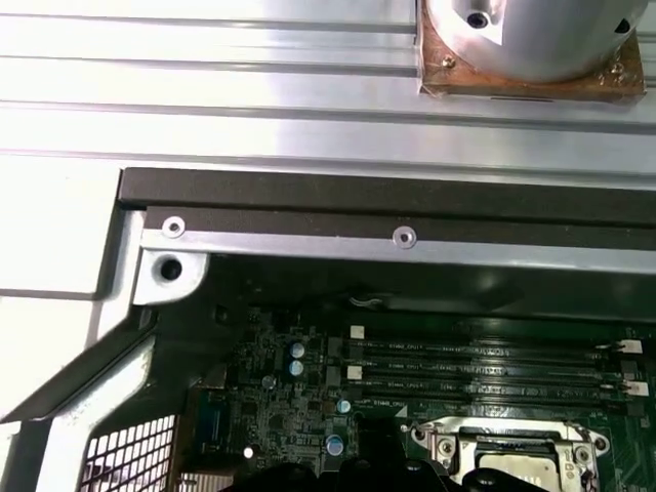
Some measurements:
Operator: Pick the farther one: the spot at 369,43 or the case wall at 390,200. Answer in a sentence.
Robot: That's the spot at 369,43.
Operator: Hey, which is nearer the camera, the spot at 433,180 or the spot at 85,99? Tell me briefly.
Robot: Should be the spot at 433,180.
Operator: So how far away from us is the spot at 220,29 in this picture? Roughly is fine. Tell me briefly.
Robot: Depth: 31 cm.
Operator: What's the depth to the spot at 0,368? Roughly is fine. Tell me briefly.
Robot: Looks like 8 cm.
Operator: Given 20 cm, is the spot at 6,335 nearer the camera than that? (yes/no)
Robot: yes
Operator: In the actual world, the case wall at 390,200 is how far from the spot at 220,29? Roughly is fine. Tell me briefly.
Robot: Best guess: 29 cm.
